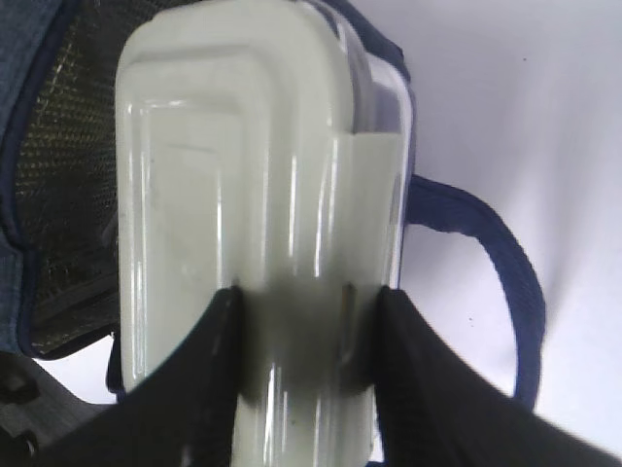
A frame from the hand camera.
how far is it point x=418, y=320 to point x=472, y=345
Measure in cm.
20.4 cm
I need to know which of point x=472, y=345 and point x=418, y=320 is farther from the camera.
point x=472, y=345
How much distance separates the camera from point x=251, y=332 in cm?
9.9 cm
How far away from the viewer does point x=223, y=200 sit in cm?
11.8 cm
